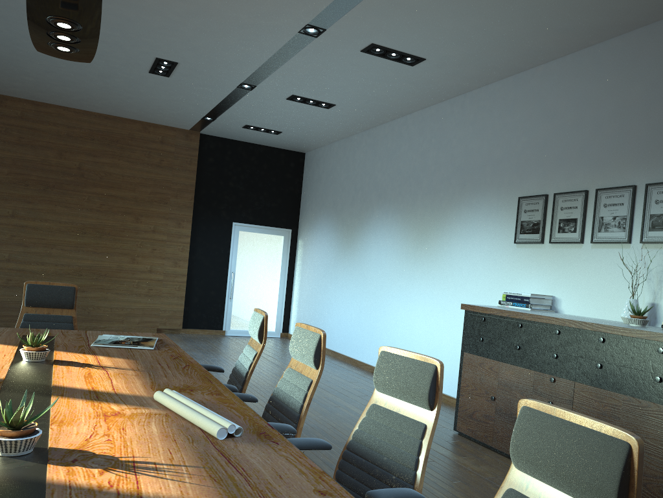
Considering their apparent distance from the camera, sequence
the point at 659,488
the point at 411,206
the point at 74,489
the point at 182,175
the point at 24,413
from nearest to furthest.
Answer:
1. the point at 74,489
2. the point at 24,413
3. the point at 659,488
4. the point at 411,206
5. the point at 182,175

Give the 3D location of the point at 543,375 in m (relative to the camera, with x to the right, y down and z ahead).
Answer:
(1.68, 0.79, 4.54)

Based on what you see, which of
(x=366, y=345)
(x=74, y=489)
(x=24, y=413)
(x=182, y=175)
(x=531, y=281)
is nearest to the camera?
(x=74, y=489)

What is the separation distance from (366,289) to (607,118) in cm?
444

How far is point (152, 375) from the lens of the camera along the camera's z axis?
2.99 metres

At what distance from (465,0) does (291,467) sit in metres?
4.19

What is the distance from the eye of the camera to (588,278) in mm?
5107

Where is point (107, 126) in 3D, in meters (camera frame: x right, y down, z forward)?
(-3.82, -2.54, 9.80)

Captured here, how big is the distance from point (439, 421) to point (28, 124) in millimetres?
7958

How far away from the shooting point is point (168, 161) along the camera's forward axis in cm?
1025

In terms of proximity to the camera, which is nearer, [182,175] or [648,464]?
[648,464]

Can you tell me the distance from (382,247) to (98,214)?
4.97m

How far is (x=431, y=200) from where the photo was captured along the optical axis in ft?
24.3

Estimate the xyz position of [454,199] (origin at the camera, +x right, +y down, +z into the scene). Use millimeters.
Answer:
(1491, -924, 6971)

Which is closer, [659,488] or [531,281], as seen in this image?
[659,488]

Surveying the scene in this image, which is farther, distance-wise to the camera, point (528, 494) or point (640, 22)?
point (640, 22)

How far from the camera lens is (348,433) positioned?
5.11 meters

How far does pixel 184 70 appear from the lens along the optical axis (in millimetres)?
7079

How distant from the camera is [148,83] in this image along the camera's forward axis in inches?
307

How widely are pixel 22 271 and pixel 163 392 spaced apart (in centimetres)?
814

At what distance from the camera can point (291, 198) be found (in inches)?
449

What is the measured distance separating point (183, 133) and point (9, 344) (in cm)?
749

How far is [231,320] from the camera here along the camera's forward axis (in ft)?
36.1
